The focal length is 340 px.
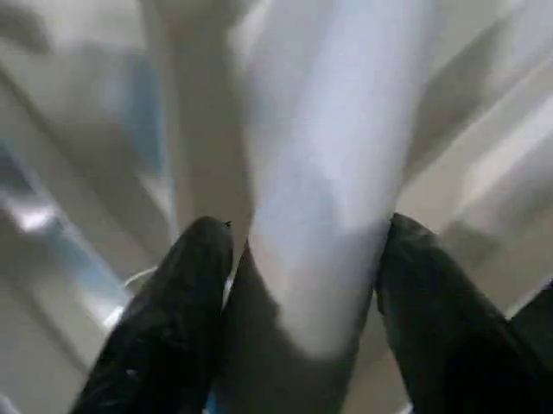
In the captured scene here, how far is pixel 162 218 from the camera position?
133 millimetres

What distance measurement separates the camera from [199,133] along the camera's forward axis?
134mm

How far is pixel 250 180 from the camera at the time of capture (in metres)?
0.134

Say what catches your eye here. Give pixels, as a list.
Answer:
- tube (311, 172)

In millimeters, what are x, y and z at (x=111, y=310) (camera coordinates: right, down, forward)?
(-62, 38, 129)

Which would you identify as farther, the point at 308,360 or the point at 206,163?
the point at 206,163

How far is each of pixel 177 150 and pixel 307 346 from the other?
9.1cm

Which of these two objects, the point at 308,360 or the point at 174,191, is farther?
the point at 174,191

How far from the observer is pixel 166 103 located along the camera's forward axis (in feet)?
0.437

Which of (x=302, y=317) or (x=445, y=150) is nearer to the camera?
(x=302, y=317)

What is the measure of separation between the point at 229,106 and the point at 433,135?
0.258 ft

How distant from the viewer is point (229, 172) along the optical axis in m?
0.135

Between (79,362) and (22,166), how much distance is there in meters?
0.078

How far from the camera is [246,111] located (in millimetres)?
131

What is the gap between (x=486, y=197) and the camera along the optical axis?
0.129 meters

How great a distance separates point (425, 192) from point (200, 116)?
9.1 centimetres

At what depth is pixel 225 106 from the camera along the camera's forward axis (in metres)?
0.132

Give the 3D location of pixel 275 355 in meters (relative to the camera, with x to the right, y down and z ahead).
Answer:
(0.000, 0.034, 0.078)
